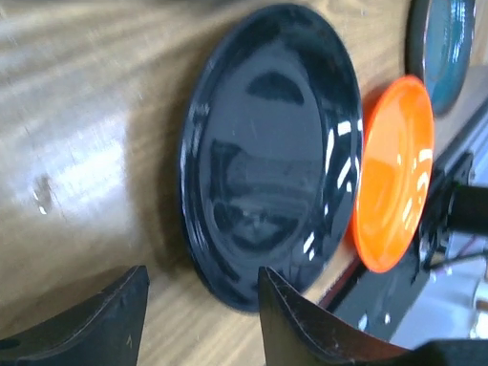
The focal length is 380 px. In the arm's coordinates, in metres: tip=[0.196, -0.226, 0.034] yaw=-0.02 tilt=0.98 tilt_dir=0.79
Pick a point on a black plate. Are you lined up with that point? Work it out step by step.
Black plate: at (271, 151)
Going straight down, the gripper lands at: (166, 261)
Gap right in the image: about 0.065 m
Gap up in the image: about 0.046 m
Image right, in the arm's axes = (cos(yaw), sin(yaw)) = (cos(-0.02), sin(-0.02)) = (1.000, -0.020)
Image up, in the arm's axes = (-sin(yaw), cos(yaw)) = (0.020, 1.000)
Move = gap right * image right + gap up * image up = 0.065 * (1.000, -0.020) + 0.046 * (0.020, 1.000) = (0.066, 0.045) m
Goal = tip + move = (0.196, -0.226) + (0.066, 0.045) = (0.262, -0.181) m
Distance to move = sqrt(0.066^2 + 0.045^2) = 0.080 m
Lined up (within 0.02 m)? 0.080 >= 0.02, so no
